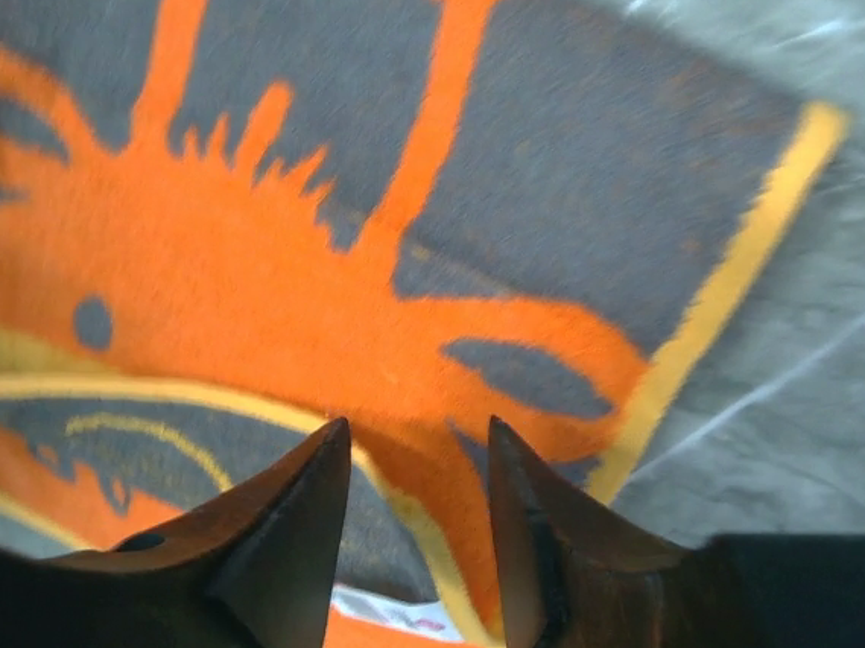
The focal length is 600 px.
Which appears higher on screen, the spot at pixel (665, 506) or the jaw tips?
the jaw tips
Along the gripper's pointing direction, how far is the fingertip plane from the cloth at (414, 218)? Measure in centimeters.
6 cm
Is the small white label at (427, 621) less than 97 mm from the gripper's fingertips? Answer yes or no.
yes
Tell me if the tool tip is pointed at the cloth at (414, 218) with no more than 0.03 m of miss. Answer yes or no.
yes
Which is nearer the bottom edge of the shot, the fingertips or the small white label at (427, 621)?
the small white label at (427, 621)
